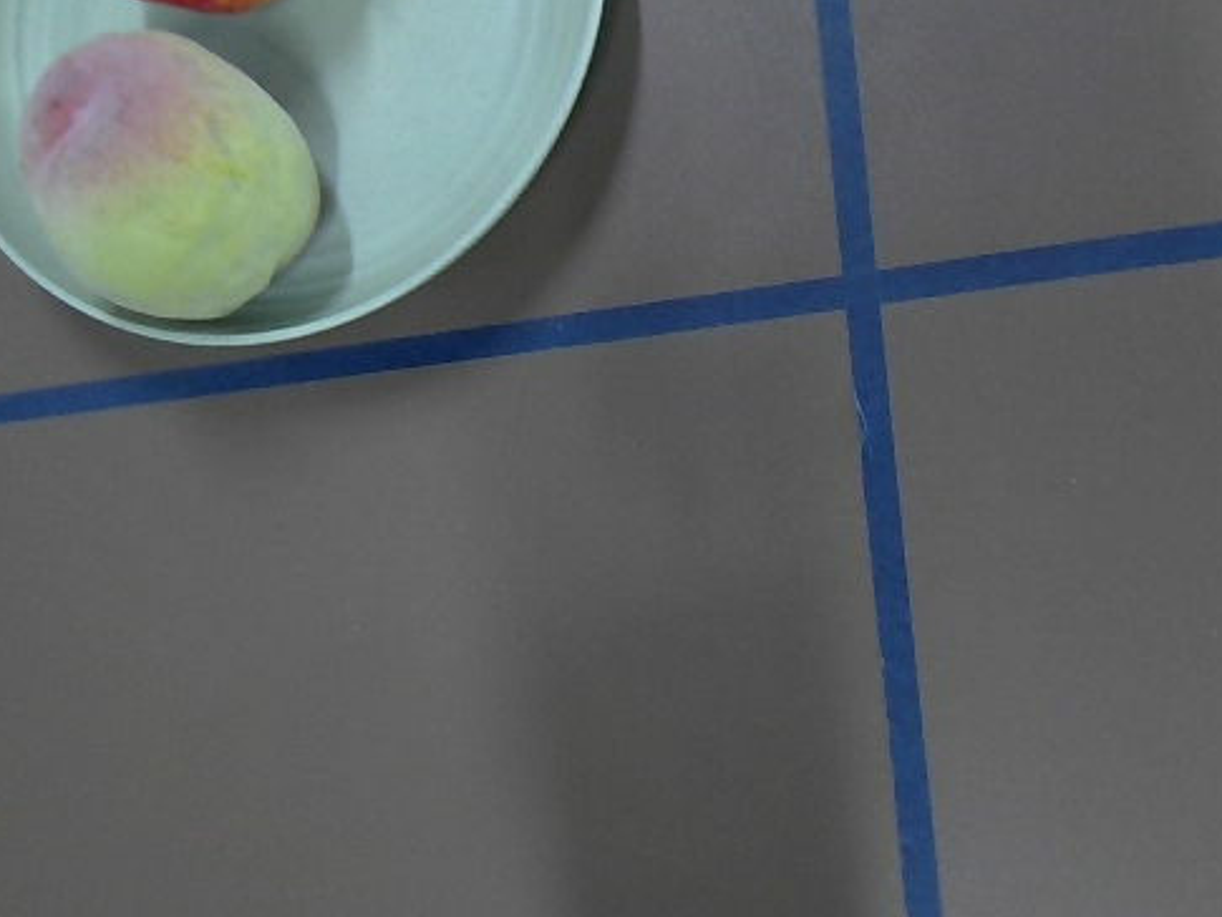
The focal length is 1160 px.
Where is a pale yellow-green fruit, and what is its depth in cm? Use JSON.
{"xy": [172, 185], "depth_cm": 30.5}
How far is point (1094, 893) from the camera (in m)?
0.327
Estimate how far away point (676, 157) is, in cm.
35.4
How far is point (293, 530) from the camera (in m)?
0.373
